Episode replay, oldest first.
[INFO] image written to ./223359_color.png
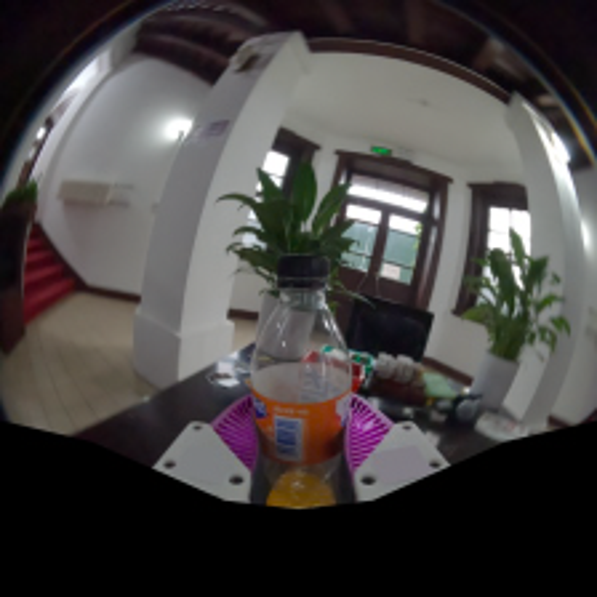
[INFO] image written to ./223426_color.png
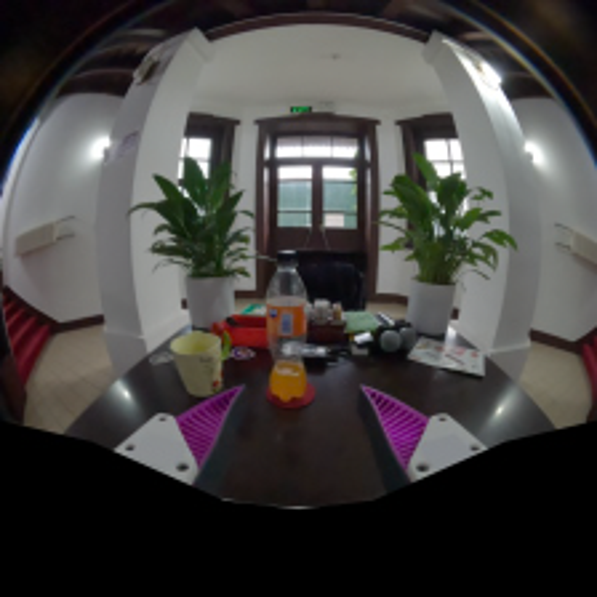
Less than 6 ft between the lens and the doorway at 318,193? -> no
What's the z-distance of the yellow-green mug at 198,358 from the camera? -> ~1 ft
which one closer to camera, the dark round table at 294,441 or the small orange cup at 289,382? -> the dark round table
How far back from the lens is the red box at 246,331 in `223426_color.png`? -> ~2 ft
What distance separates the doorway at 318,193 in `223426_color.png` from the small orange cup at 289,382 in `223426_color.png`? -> ~12 ft
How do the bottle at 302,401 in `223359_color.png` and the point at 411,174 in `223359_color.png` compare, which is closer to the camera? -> the bottle at 302,401 in `223359_color.png`
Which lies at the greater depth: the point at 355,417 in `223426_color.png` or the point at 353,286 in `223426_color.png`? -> the point at 353,286 in `223426_color.png`
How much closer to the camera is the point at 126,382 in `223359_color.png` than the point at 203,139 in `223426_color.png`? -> 6 ft
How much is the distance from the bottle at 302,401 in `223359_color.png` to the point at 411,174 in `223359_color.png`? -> ~13 ft
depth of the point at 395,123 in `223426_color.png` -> ~9 ft
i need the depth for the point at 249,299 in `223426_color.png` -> ~12 ft
